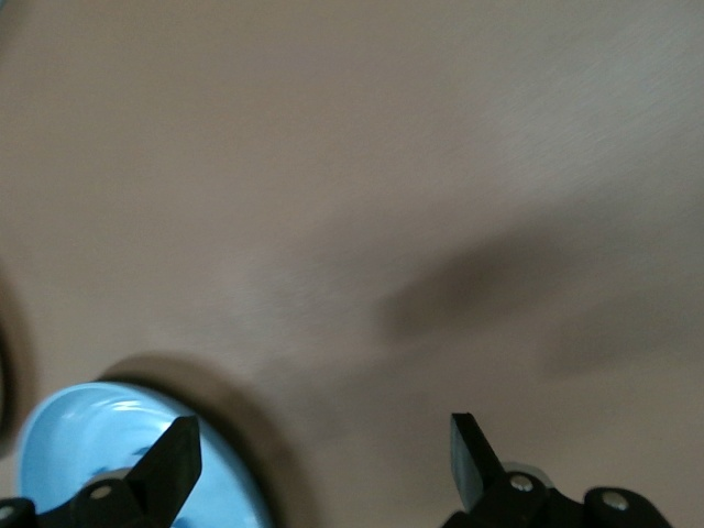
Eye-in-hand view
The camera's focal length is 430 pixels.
Prompt: Looking at this frame, how far are the fingertips from the blue plate @ 66,451 (inches)?
Response: 8.4 inches

